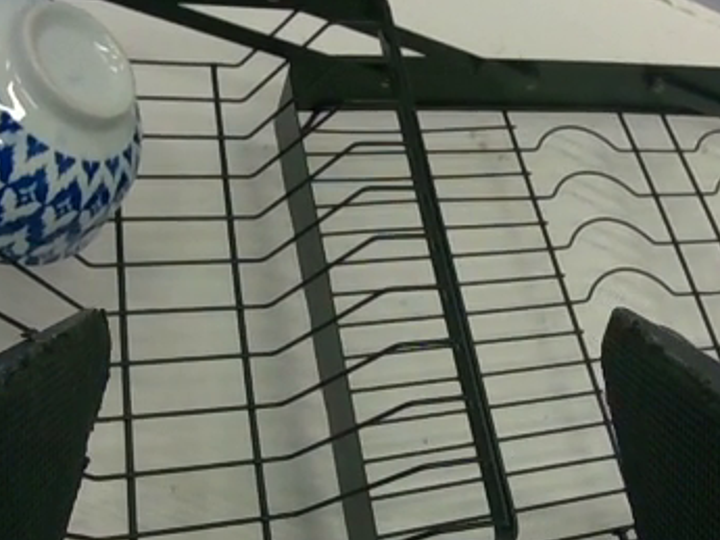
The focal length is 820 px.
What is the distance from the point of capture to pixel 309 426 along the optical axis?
1.373 ft

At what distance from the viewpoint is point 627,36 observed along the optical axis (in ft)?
2.030

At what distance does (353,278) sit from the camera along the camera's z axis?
1.457 feet

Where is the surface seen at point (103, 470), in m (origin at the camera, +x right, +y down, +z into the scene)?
(-0.120, 0.093, 0.388)

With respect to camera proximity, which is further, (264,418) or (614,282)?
(614,282)

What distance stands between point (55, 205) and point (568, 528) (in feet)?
0.949

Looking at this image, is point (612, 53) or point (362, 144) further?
point (612, 53)

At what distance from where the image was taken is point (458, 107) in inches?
20.19

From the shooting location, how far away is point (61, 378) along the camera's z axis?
0.135m

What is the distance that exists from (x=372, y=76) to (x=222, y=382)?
189 millimetres

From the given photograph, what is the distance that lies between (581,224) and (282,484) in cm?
23.9

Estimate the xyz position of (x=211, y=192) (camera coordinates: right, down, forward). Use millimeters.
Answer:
(-83, -44, 463)

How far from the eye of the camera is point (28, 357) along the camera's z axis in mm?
126

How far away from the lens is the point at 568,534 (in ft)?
1.349

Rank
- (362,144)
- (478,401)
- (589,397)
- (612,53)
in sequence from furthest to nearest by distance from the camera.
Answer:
(612,53), (362,144), (589,397), (478,401)

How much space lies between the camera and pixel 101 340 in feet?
0.505

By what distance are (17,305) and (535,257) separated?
0.929ft

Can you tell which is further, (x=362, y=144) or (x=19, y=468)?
(x=362, y=144)

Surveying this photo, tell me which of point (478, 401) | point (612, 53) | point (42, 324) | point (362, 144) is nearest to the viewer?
point (478, 401)

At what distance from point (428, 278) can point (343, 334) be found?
63 millimetres

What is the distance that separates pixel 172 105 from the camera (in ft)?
1.584

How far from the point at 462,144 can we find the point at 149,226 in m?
0.196

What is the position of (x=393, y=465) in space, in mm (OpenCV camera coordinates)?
(17, 95, 402)
